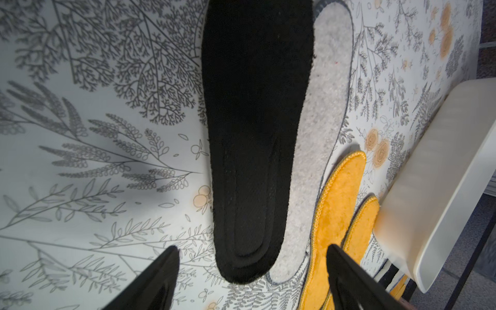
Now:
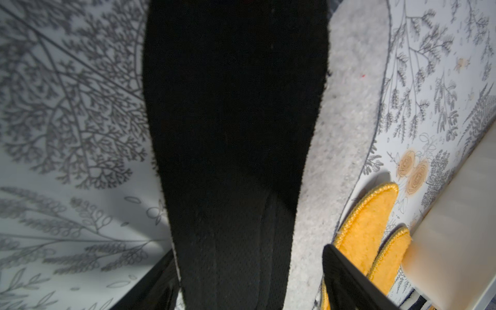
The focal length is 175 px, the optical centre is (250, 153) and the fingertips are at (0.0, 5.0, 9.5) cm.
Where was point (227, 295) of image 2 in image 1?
[242, 226]
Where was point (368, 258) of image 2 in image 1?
[346, 216]
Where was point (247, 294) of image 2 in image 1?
[256, 229]
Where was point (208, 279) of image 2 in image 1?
[230, 209]
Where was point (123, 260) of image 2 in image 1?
[171, 184]
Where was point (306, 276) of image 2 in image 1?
[299, 222]
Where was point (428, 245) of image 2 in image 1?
[394, 210]
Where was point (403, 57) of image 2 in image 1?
[363, 54]
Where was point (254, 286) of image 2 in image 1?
[261, 222]
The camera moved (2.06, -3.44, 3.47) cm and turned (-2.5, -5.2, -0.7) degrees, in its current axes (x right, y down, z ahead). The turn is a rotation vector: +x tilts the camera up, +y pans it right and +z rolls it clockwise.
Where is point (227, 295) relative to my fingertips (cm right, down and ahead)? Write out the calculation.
In image 1: (242, 226)
Lens distortion: small
Without the rotation = (242, 226) rotated by (2.5, 5.2, 0.7) degrees = (257, 217)
Parallax in y = 217 - 295 = -78 px
Pixels from centre = 217 - 153 = 64 px
Depth = (focal length · move down - pixels from centre · move ahead) / parallax = (175 · (-3.44) - 64 · 3.47) / (-78) = (-602 - 222.08) / (-78) = -824.08 / (-78) = 10.6 cm
Right of the camera ≈ -1.4 cm
Down from the camera ≈ 8.0 cm
From the fingertips = (right, down, depth) - fingertips = (-1.4, 8.0, 10.6) - (0.0, 5.0, 9.5) = (-1.4, 3.0, 1.1) cm
Is that point where the fingertips would close? no
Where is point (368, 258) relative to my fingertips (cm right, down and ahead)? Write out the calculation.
In image 1: (346, 216)
Lens distortion: small
Without the rotation = (346, 216) rotated by (2.5, 5.2, 0.7) degrees = (365, 212)
Parallax in y = 212 - 258 = -46 px
Pixels from centre = 212 - 153 = 59 px
Depth = (focal length · move down - pixels from centre · move ahead) / parallax = (175 · (-3.44) - 59 · 3.47) / (-46) = (-602 - 204.73) / (-46) = -806.73 / (-46) = 17.5 cm
Right of the camera ≈ 11.8 cm
Down from the camera ≈ 9.9 cm
From the fingertips = (right, down, depth) - fingertips = (11.8, 9.9, 17.5) - (0.0, 5.0, 9.5) = (11.8, 4.9, 8.0) cm
Is that point where the fingertips would close? no
